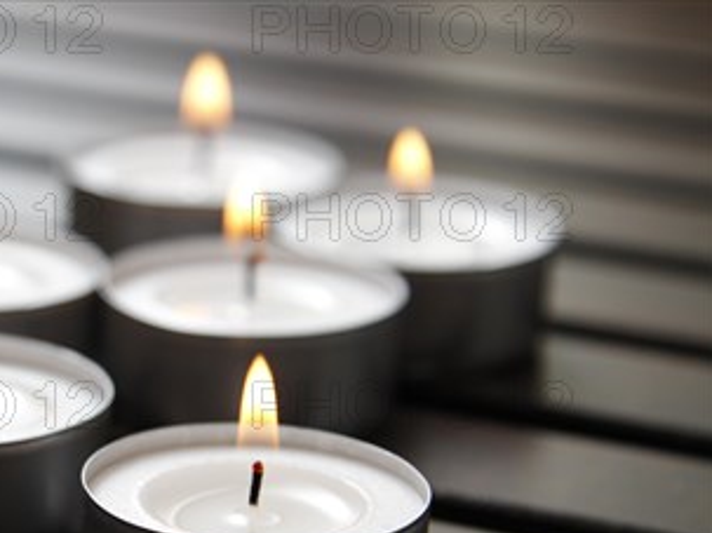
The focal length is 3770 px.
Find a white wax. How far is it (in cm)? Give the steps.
Pixel: (290, 489)
Endpoints: (85, 477), (428, 496)
Size in the image = √((428 - 85)² + (496 - 477)²) = 344 px
True size ≈ 3.8 cm
Distance from the camera = focal length × true size / size in the image = 3770 × 3.8 / 344 = 41.6 cm
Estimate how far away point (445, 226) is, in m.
0.51
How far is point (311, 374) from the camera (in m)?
0.45
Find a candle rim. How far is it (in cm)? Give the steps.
Pixel: (231, 442)
Endpoints: (81, 470), (428, 489)
Size in the image = √((428 - 81)² + (489 - 470)²) = 348 px
True size ≈ 3.9 cm
Distance from the camera = focal length × true size / size in the image = 3770 × 3.9 / 348 = 42.2 cm
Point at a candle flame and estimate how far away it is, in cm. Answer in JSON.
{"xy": [259, 407], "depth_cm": 42.2}
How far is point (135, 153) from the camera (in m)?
0.55
